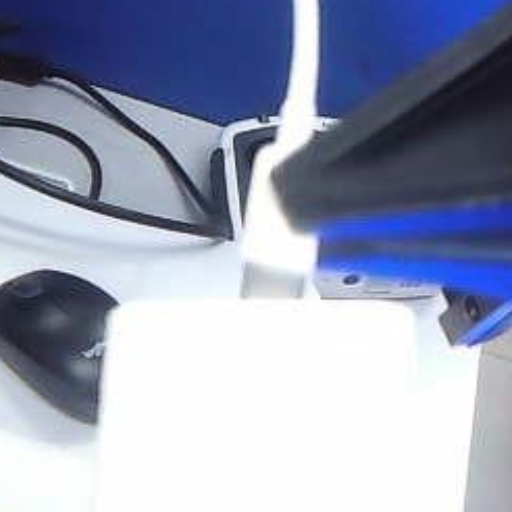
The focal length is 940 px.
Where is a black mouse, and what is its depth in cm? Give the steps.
Location: (42, 321)
Endpoints: (21, 375), (99, 288)
Apparent span = √((99 − 21)² + (375 − 288)²) = 117 px
Physical span ≈ 6.0 cm
Depth = focal length × physical span ÷ apparent span = 940 × 6.0 ÷ 117 = 48.2 cm
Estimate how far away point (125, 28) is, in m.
0.762
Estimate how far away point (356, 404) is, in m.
0.087
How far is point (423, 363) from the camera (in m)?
0.660
